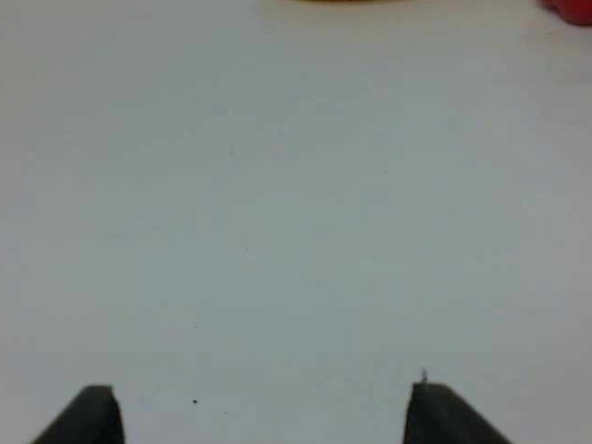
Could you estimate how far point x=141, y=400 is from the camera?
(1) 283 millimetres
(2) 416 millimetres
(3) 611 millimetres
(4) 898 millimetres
1
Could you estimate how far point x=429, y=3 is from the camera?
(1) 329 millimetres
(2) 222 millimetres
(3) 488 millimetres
3
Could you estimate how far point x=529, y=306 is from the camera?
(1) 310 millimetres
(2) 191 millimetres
1
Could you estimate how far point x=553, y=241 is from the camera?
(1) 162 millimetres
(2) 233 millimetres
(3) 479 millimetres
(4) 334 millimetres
4
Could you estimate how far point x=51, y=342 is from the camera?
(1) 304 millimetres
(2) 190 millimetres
1
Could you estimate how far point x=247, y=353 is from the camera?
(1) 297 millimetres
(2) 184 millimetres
1
